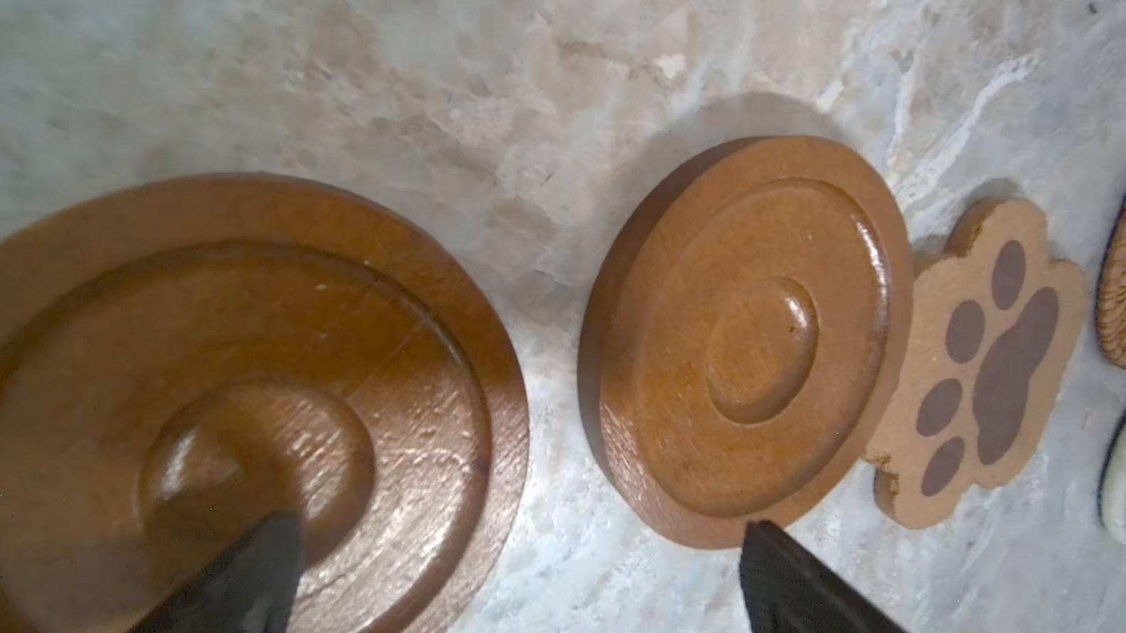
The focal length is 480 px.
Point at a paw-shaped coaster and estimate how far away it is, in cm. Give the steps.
Location: (1001, 301)
Endpoints: (919, 527), (1033, 205)
Span in the image = sqrt((1033 - 919)^2 + (527 - 205)^2) = 342 px
True span: about 12.6 cm
Depth = focal length * true span / span in the image = 480 * 12.6 / 342 = 17.7 cm
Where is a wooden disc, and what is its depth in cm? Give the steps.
Location: (744, 331)
Endpoints: (686, 544), (798, 137)
Span in the image = sqrt((798 - 686)^2 + (544 - 137)^2) = 422 px
True span: about 11.3 cm
Depth = focal length * true span / span in the image = 480 * 11.3 / 422 = 12.9 cm
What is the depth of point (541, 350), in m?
0.12
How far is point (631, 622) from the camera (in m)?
0.15
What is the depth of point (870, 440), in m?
0.17
